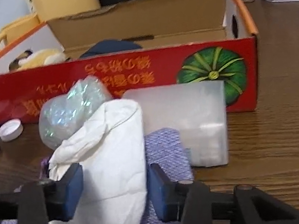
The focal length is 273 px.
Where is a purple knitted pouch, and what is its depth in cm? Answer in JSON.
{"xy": [168, 152], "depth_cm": 14.7}
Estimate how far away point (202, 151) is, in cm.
17.1
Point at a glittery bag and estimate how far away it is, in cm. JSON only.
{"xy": [70, 111], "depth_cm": 20.5}
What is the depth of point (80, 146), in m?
0.152
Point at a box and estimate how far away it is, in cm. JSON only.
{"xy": [151, 76], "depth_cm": 22.5}
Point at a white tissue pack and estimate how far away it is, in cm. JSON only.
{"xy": [108, 163], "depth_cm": 14.1}
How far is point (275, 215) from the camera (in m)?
0.071
